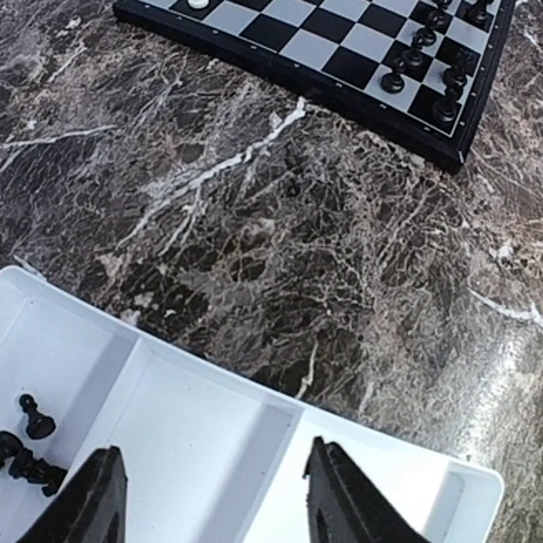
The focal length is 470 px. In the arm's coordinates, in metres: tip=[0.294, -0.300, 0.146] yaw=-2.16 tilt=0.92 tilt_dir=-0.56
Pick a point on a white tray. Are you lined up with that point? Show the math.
White tray: pixel (215, 446)
Where the gripper would land, going straight down: (227, 461)
Error right in the image: about -0.006 m
Error up in the image: about 0.007 m
Image right, in the arm's axes = (cos(yaw), sin(yaw)) = (cos(-2.16), sin(-2.16)) = (-0.556, -0.831)
Image up, in the arm's axes = (-sin(yaw), cos(yaw)) = (0.831, -0.556)
Move = error right * image right + error up * image up = -0.006 * (-0.556, -0.831) + 0.007 * (0.831, -0.556) = (0.009, 0.001) m
Goal = tip + move = (0.294, -0.300) + (0.009, 0.001) = (0.303, -0.299) m
Distance to move = sqrt(0.009^2 + 0.001^2) = 0.009 m
Lined up (within 0.02 m)? 0.009 < 0.02, so yes
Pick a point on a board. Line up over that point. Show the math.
Board: pixel (325, 8)
Where the gripper would land, going straight down: (227, 461)
Error right in the image: about 0.085 m
Error up in the image: about 0.296 m
Image right, in the arm's axes = (cos(yaw), sin(yaw)) = (cos(-2.16), sin(-2.16)) = (-0.556, -0.831)
Image up, in the arm's axes = (-sin(yaw), cos(yaw)) = (0.831, -0.556)
Move = error right * image right + error up * image up = 0.085 * (-0.556, -0.831) + 0.296 * (0.831, -0.556) = (0.199, -0.235) m
Goal = tip + move = (0.294, -0.300) + (0.199, -0.235) = (0.493, -0.535) m
Distance to move = sqrt(0.199^2 + (-0.235)^2) = 0.308 m
Already lined up (within 0.02 m)? 0.308 >= 0.02, so no
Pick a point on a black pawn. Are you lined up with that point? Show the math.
Black pawn: pixel (41, 425)
Where the gripper would land, going straight down: (227, 461)
Error right in the image: about -0.092 m
Error up in the image: about 0.015 m
Image right, in the arm's axes = (cos(yaw), sin(yaw)) = (cos(-2.16), sin(-2.16)) = (-0.556, -0.831)
Image up, in the arm's axes = (-sin(yaw), cos(yaw)) = (0.831, -0.556)
Move = error right * image right + error up * image up = -0.092 * (-0.556, -0.831) + 0.015 * (0.831, -0.556) = (0.064, 0.068) m
Goal = tip + move = (0.294, -0.300) + (0.064, 0.068) = (0.358, -0.232) m
Distance to move = sqrt(0.064^2 + 0.068^2) = 0.093 m
Lined up (within 0.02 m)? 0.093 >= 0.02, so no
